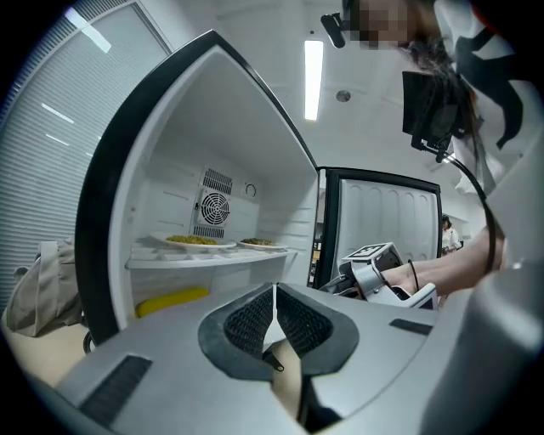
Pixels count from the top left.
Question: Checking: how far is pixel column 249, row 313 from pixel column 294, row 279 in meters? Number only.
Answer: 0.307

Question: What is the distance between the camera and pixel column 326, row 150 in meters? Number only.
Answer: 2.587

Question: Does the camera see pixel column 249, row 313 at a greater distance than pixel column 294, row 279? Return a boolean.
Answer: false

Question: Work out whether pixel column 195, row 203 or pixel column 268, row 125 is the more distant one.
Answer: pixel column 195, row 203

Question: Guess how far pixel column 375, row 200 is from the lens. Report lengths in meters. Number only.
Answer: 0.304

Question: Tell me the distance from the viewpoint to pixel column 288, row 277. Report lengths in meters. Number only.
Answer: 0.356

